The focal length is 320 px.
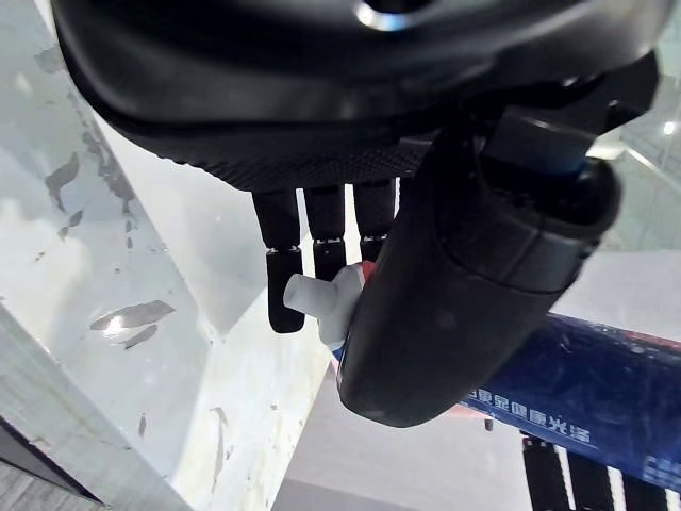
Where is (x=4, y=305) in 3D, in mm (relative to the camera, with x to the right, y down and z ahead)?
(-149, 16, 134)

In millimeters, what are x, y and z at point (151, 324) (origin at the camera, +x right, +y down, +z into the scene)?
(-126, 35, 199)

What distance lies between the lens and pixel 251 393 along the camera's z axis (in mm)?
300

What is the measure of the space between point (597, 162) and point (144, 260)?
0.708 feet

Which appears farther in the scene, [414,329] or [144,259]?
[144,259]

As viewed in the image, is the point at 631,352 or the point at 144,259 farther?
the point at 144,259

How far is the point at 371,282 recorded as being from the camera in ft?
0.26

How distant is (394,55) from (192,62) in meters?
0.03

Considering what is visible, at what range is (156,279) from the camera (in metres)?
0.20

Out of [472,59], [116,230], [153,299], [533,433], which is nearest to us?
[472,59]

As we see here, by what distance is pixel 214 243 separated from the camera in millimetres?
246

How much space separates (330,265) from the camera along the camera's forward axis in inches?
6.19

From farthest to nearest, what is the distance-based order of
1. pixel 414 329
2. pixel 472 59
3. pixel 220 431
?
1. pixel 220 431
2. pixel 414 329
3. pixel 472 59

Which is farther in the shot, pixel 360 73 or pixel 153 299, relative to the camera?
pixel 153 299

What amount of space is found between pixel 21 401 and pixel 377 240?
21.8 centimetres

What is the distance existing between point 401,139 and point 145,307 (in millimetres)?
196

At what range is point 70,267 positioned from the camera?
156 millimetres

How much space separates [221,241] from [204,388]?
11.3cm

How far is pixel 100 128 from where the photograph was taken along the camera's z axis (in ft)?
0.54

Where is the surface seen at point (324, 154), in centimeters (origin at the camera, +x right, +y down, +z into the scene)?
(-0.7, -2.4, 6.9)

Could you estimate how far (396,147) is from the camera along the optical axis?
6.4cm

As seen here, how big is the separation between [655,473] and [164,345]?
9.39 inches

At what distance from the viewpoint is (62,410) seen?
17.8cm
